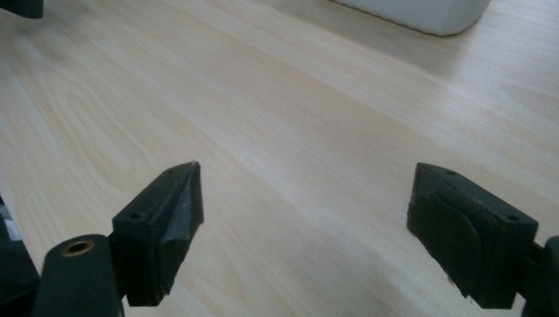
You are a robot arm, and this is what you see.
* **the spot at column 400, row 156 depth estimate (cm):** 16
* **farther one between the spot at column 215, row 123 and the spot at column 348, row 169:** spot at column 215, row 123
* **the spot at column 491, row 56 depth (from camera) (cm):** 19
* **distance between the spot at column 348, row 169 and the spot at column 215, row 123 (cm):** 9
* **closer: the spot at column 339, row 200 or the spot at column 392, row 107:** spot at column 339, row 200
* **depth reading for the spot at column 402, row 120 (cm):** 17
